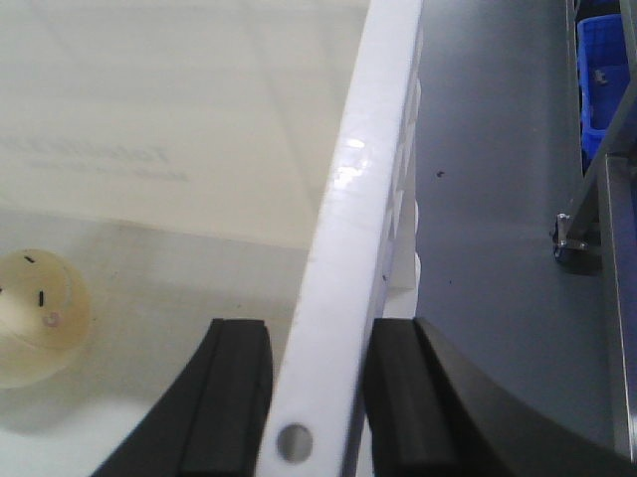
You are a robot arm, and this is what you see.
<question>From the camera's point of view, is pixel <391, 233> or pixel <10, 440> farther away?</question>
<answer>Pixel <10, 440></answer>
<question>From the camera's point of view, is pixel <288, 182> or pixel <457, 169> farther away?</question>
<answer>Pixel <457, 169></answer>
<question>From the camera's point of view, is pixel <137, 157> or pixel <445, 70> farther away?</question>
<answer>Pixel <445, 70></answer>
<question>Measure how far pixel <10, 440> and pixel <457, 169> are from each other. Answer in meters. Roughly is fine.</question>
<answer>About 1.29 m</answer>
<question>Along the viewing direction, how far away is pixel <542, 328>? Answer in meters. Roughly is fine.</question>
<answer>About 1.14 m</answer>
